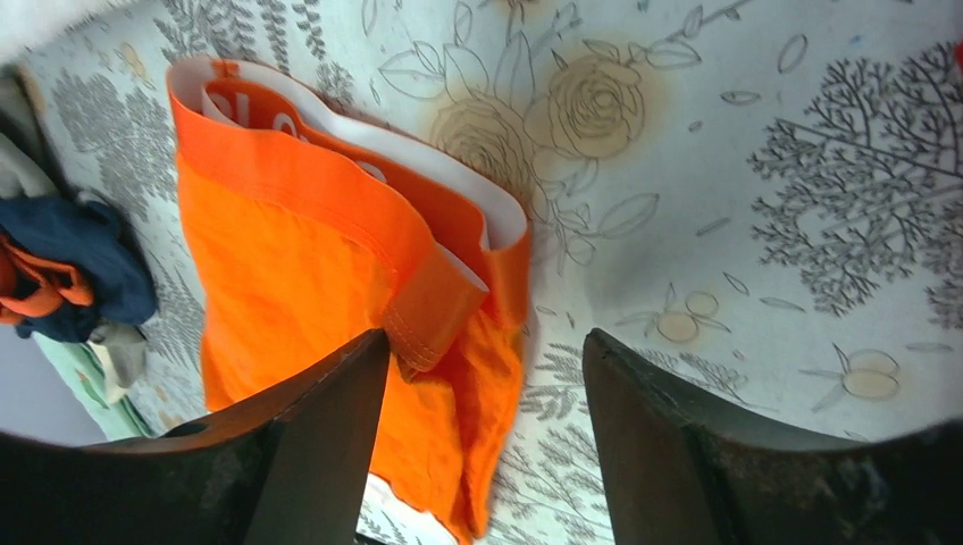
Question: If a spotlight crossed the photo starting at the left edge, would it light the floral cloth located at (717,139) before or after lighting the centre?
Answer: after

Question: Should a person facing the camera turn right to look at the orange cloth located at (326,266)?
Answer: yes

